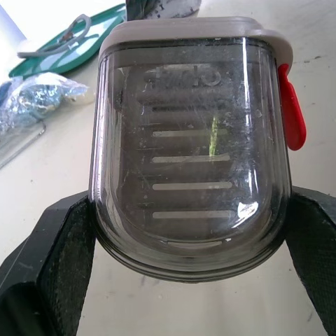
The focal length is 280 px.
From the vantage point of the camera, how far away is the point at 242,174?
86 mm

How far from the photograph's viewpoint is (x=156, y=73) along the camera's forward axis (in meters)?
0.095

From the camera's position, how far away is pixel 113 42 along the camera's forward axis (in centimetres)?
10.0

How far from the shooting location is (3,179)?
0.313 meters

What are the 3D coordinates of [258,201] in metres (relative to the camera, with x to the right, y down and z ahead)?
(0.028, 0.010, 0.084)

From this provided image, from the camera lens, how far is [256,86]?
9.3 cm

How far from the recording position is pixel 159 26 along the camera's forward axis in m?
0.099

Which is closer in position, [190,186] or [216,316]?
[190,186]

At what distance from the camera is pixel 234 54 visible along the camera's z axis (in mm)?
95

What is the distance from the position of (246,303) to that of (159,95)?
0.101 meters

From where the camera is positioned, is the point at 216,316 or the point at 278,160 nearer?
the point at 278,160

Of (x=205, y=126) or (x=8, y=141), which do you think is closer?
(x=205, y=126)

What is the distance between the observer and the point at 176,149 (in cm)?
9.0

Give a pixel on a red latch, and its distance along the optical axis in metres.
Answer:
(291, 104), 0.105 metres

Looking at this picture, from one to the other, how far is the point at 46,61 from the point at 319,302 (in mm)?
557

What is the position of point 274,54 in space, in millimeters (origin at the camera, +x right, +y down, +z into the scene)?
(39, -42, 101)

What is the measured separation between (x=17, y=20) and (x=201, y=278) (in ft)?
3.800
